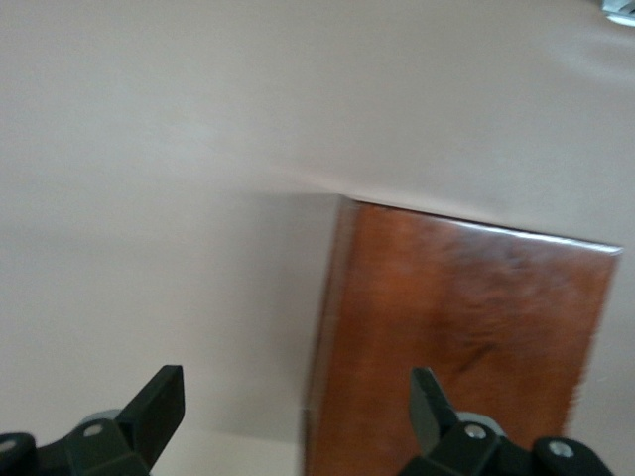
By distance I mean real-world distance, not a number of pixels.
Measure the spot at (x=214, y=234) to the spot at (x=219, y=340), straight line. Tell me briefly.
I get 16.6 cm.
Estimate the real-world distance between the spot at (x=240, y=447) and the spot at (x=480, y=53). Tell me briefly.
Close to 70.4 cm.
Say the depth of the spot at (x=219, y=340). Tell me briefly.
The spot at (x=219, y=340) sits about 59.5 cm away.
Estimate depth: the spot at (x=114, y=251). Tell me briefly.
57.3 cm from the camera.
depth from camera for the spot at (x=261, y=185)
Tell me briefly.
Looks like 56.1 cm.
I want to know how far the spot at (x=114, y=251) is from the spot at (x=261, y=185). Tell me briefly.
Close to 24.3 cm.
